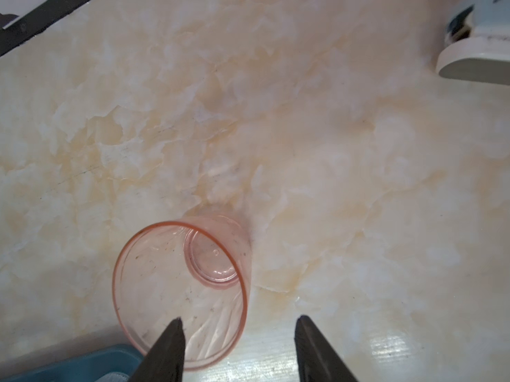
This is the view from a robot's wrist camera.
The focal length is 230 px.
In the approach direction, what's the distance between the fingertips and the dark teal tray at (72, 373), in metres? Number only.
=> 0.071
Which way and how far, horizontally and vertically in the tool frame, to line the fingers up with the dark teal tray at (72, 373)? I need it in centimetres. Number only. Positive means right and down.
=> [-16.1, 16.0]
